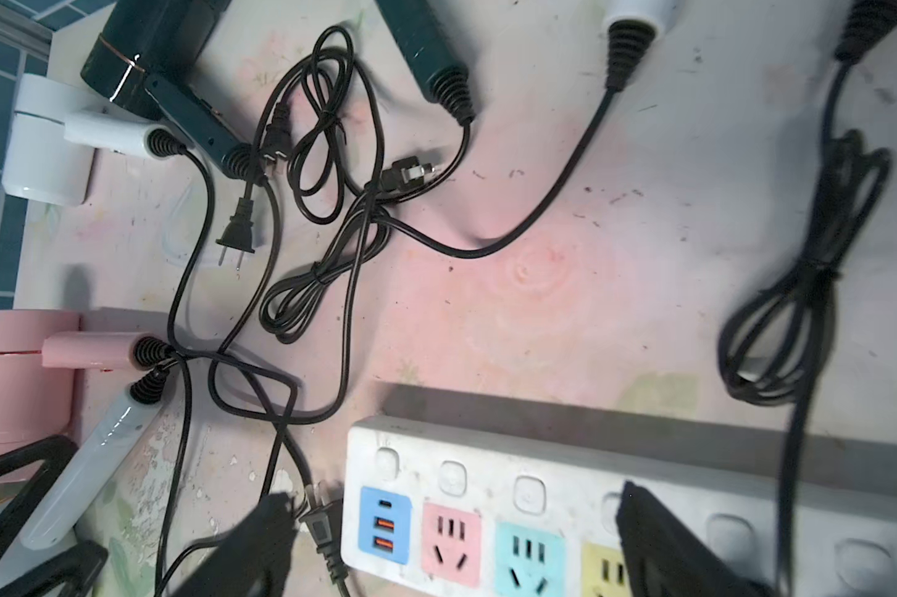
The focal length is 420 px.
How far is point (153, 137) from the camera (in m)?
0.387
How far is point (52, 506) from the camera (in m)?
0.361
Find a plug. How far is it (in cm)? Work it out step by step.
Pixel: (404, 175)
Endpoints: (380, 183), (433, 166)
Span in the image = sqrt((433 - 380)^2 + (183 - 166)^2) = 56 px
Actual span ≈ 3.7 cm
Depth = focal length * actual span / span in the image = 420 * 3.7 / 56 = 27.8 cm
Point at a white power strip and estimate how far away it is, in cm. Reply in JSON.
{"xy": [478, 517], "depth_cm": 21.5}
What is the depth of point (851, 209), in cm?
17.8
